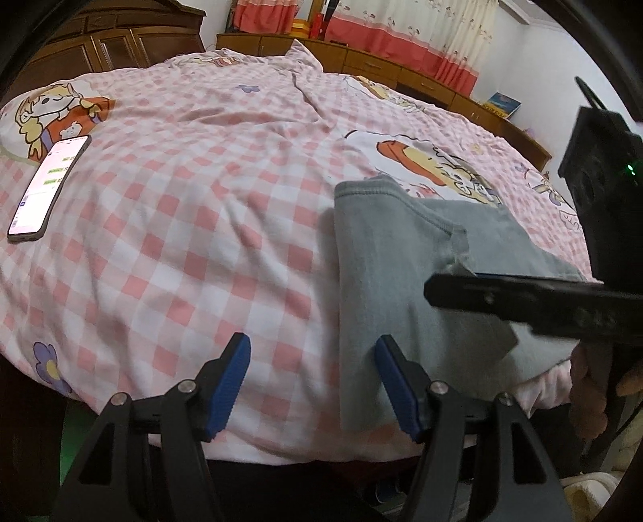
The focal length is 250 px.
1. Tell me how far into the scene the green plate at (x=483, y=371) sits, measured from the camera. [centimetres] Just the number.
Not in the image.
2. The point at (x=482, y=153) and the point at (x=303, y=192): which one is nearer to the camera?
point at (x=303, y=192)
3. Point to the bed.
(x=201, y=225)
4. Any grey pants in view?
Yes.
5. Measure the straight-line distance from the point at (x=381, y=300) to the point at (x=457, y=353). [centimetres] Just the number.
6.5
